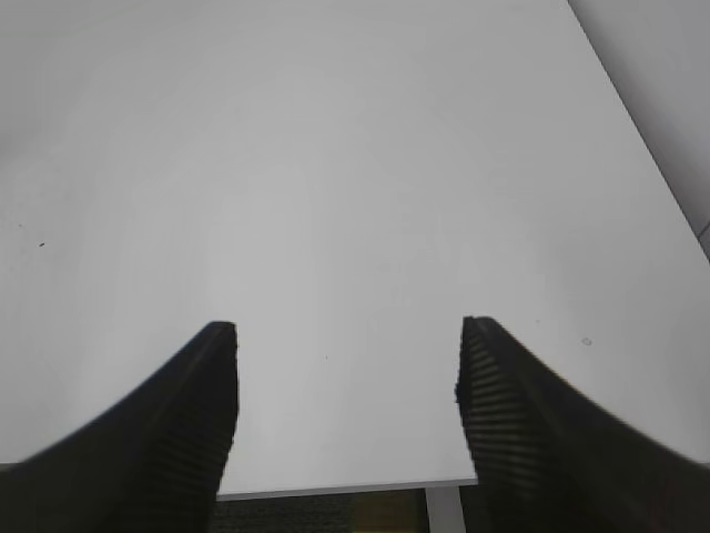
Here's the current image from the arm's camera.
(1) What's the camera's distance to point (521, 509)?
Solution: 0.086m
(2) What is the depth value of point (457, 458)?
Solution: 0.347m
(3) What is the distance between the camera and the white leg at pixel (444, 511)?
Solution: 0.398m
(4) Tell me the distance from the camera to point (33, 264).
Solution: 0.416m
(5) When you look at this photo, can you tell me which of the two, point (125, 57) or point (54, 202), is positioned farther away from the camera that took it?
Solution: point (125, 57)
(6) Has point (375, 197) got more than 0.2m of space between it and the camera?
Solution: yes
(7) Say the depth of point (518, 148).
Solution: 0.515m
